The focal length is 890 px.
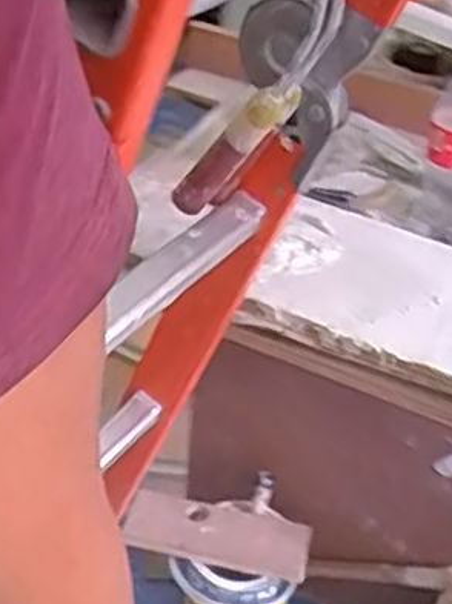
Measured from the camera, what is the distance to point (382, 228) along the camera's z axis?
972mm

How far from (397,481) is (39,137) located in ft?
3.796

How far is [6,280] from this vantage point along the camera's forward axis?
0.222 meters

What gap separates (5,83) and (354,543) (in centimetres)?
126.9

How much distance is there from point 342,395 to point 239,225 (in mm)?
650

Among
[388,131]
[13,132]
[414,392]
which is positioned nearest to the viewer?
[13,132]

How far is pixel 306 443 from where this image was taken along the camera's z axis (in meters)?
1.361

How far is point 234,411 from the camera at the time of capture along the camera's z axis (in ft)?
4.615

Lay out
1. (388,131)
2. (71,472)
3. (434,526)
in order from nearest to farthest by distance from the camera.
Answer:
(71,472) < (388,131) < (434,526)

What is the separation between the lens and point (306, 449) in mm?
1366

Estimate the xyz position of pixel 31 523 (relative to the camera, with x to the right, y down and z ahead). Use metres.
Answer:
(-0.056, 0.064, 0.263)

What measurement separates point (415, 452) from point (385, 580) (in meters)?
0.243

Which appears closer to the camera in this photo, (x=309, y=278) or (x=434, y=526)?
(x=309, y=278)

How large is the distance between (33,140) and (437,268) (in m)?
0.761

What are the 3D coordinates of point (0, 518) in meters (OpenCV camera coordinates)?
(-0.063, 0.061, 0.258)

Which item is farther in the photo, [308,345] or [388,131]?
[388,131]

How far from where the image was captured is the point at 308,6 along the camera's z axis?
0.591m

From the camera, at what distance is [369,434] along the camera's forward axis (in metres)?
1.289

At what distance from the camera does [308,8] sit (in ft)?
1.940

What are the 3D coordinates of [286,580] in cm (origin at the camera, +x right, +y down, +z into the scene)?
(8.8, 40.1, 130.0)

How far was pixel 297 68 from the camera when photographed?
57.7 centimetres

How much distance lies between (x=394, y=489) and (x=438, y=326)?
52.0 cm

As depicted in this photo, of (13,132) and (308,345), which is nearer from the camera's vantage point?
(13,132)
